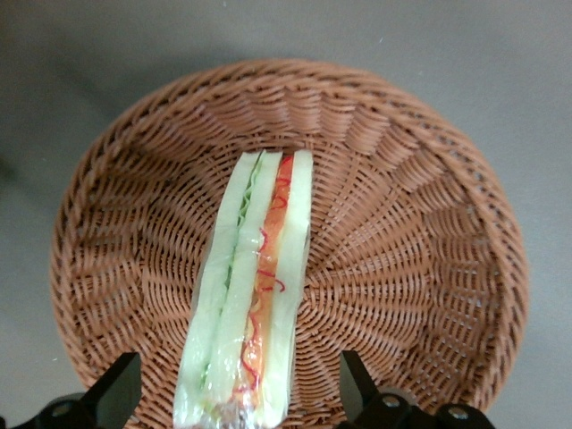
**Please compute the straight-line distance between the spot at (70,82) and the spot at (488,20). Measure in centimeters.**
28.2cm

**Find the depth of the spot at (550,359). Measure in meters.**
0.263m

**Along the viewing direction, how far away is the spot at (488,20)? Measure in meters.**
0.216m

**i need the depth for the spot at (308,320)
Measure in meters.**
0.258m

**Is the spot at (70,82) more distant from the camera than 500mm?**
no

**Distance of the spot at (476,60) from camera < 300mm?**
yes

